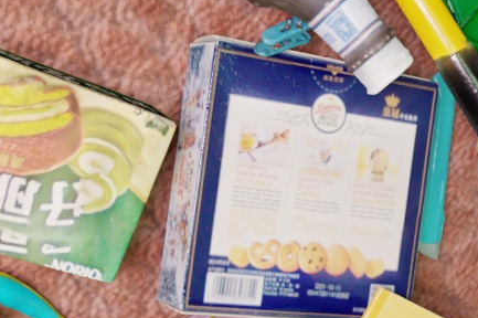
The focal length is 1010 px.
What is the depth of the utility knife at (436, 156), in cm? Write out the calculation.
Opposite edges: (444, 82), (429, 258)
Physical size across the view ~ 13.8 cm
Apparent size = sqrt((444 - 429)**2 + (258 - 82)**2) = 177 px
Depth = focal length * physical size / apparent size = 1010 * 13.8 / 177 = 78.7 cm
